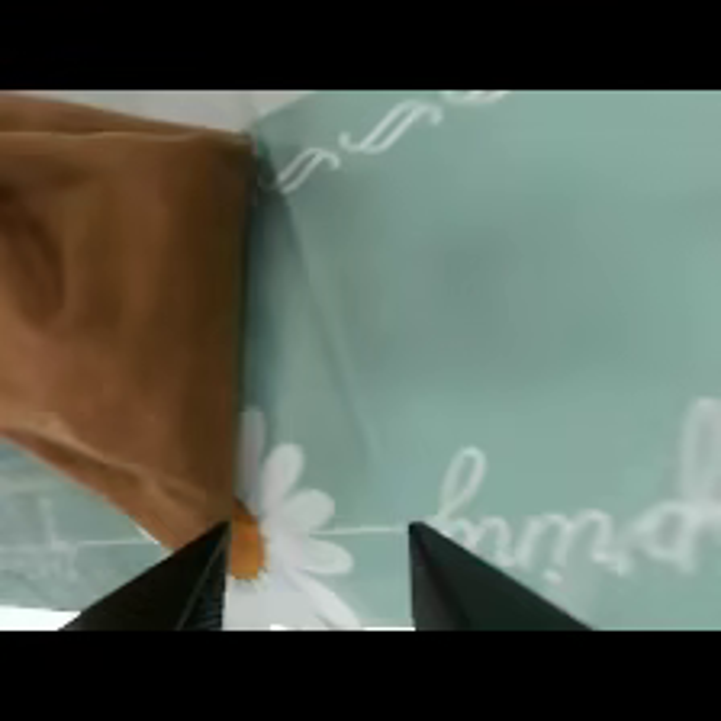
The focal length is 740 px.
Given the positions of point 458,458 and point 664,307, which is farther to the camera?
point 458,458

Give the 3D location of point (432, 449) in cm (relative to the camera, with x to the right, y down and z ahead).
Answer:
(3.7, 1.5, 22.9)

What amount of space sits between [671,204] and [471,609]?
0.104 meters

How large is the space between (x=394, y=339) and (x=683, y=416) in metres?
0.083

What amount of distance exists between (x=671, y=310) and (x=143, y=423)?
17.3 cm

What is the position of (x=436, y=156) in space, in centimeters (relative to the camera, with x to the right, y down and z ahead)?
(3.4, -6.7, 20.2)

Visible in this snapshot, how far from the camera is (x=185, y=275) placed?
247mm

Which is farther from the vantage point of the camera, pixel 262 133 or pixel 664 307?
pixel 262 133

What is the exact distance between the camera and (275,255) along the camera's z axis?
0.246 m

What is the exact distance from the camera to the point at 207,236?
244 mm

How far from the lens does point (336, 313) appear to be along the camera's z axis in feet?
0.779

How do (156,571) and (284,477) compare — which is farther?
(284,477)

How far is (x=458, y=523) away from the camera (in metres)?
0.234

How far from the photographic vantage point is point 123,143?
0.774ft

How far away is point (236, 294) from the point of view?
257 mm

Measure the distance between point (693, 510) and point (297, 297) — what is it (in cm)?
13.2

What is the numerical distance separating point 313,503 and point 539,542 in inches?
3.37

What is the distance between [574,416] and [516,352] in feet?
0.076

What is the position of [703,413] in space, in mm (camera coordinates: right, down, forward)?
(94, 3, 177)

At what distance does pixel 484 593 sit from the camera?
0.147m

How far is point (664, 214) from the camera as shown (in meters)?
0.172
